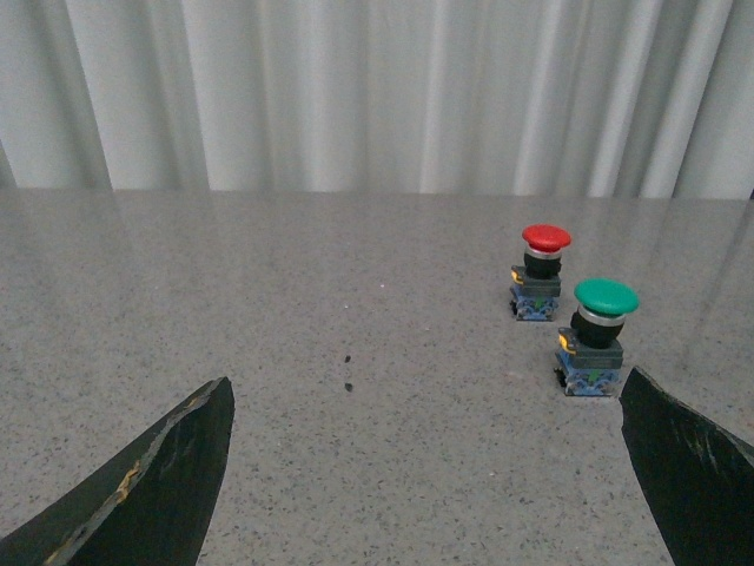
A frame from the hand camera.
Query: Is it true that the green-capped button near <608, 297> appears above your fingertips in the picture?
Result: Yes
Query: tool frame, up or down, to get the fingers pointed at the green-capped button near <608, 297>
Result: Down
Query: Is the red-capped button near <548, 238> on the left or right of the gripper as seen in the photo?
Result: Right
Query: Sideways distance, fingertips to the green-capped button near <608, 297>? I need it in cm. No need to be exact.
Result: Right by 14 centimeters
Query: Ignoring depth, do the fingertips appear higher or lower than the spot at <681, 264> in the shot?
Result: Lower
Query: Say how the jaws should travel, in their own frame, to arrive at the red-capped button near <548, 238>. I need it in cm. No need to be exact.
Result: Right by 13 centimeters, then down by 8 centimeters, then forward by 26 centimeters
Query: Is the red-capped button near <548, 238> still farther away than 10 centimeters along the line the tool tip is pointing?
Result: Yes
